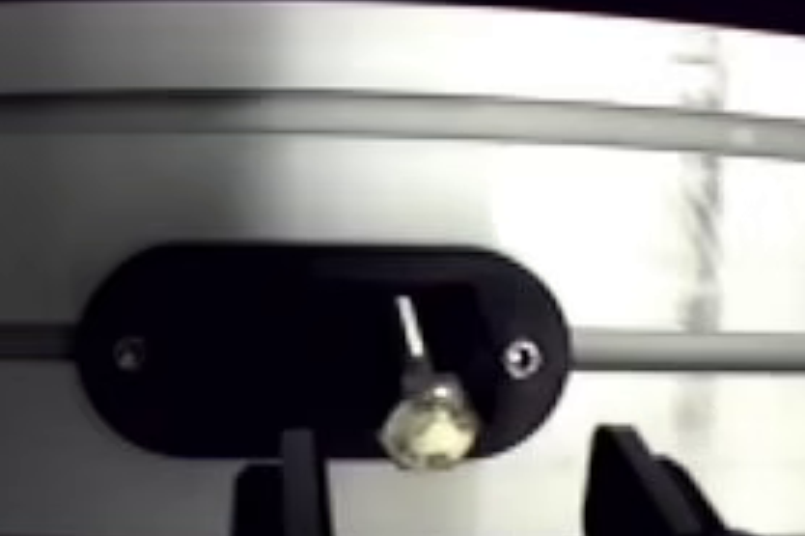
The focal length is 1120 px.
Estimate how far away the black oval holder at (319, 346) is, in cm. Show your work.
True size ≈ 10.5 cm
Edge pixels: (68, 350), (569, 350)
Apparent size = 569 - 68 = 501 px
Depth = focal length × true size / apparent size = 1120 × 10.5 / 501 = 23.5 cm
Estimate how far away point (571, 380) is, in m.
0.24
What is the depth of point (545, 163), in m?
0.23
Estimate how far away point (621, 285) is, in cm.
23.7
